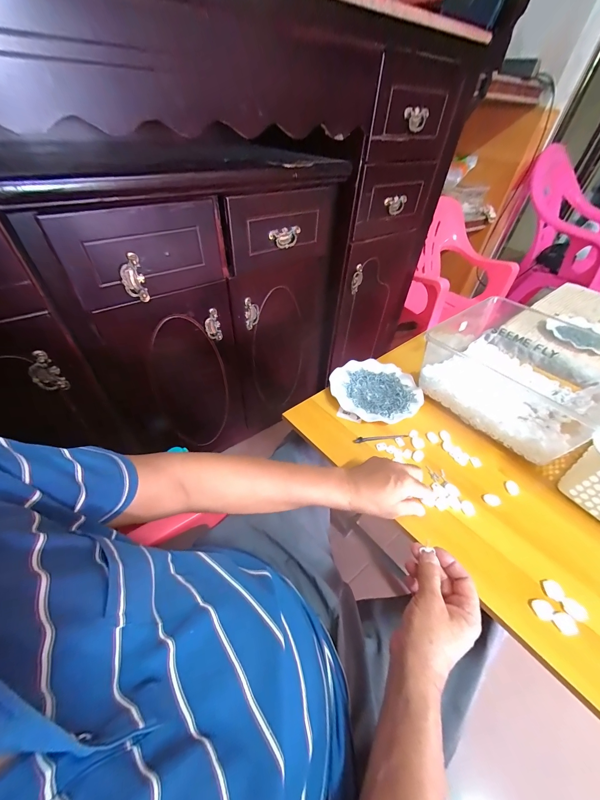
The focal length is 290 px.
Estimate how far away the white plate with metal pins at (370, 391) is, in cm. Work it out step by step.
Edge pixels: (329, 388), (424, 396)
Physical span across the line of sight ≈ 20.3 cm
Span in pixels = √((424 − 329)² + (396 − 388)²) = 95 px
Distance = focal length × physical span ÷ span in pixels = 290 × 20.3 ÷ 95 = 62.0 cm
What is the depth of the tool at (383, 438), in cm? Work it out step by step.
Edge pixels: (353, 442), (408, 435)
Physical span across the line of sight ≈ 10.5 cm
Span in pixels = √((408 − 353)² + (442 − 435)²) = 55 px
Distance = focal length × physical span ÷ span in pixels = 290 × 10.5 ÷ 55 = 55.4 cm
